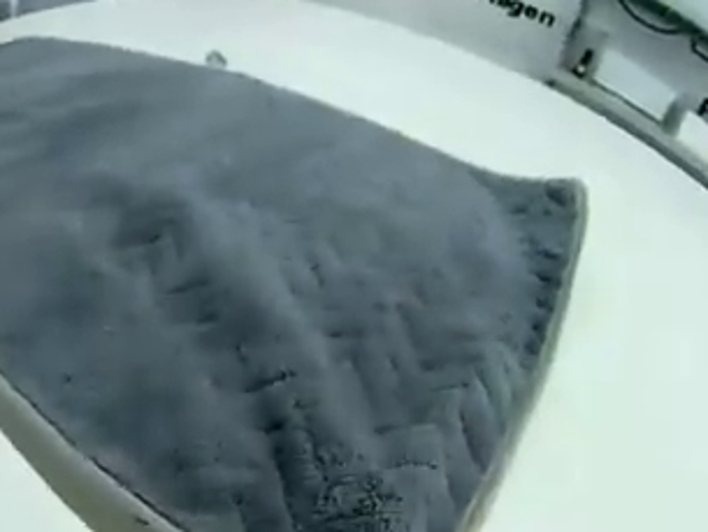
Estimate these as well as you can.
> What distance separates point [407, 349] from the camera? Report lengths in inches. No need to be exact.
7 in
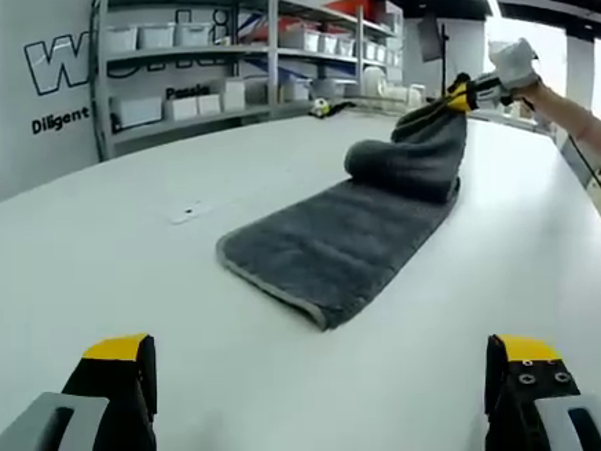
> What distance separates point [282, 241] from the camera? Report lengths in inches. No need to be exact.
12 in
